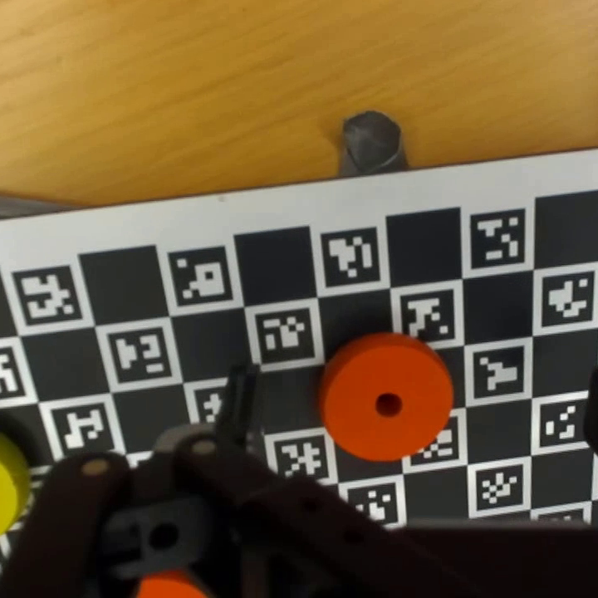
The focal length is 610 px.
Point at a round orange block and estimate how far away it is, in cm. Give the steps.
Position in the image: (384, 384)
Opposite edges: (319, 397), (452, 397)
Size in the image = 452 − 319 = 133 px
True size ≈ 3.6 cm
Distance = focal length × true size / size in the image = 610 × 3.6 / 133 = 16.5 cm
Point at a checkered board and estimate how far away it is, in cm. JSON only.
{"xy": [60, 326], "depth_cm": 16.1}
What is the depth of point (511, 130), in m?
0.176
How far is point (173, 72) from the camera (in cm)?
16.5
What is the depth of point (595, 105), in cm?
17.5
